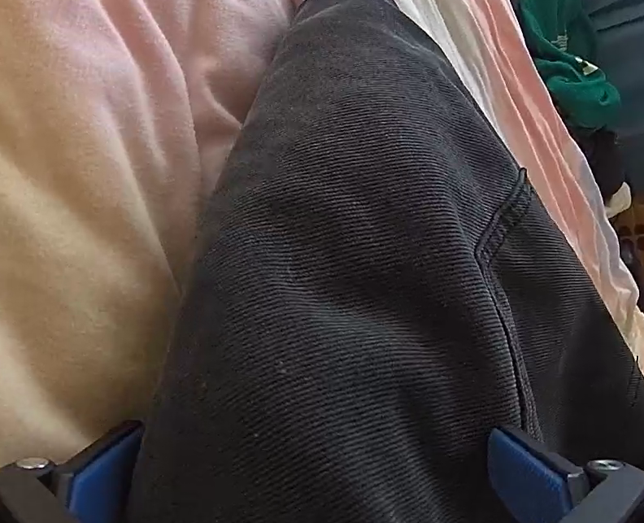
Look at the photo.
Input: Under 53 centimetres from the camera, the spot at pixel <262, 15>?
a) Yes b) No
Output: a
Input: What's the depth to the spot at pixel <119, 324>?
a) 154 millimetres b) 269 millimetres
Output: a
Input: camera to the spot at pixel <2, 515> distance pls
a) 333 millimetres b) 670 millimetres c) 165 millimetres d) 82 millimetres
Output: d
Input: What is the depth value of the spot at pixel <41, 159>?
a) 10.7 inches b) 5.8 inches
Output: b
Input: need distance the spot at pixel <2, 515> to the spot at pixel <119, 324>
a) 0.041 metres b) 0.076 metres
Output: b
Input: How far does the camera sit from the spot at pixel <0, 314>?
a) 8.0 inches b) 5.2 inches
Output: b
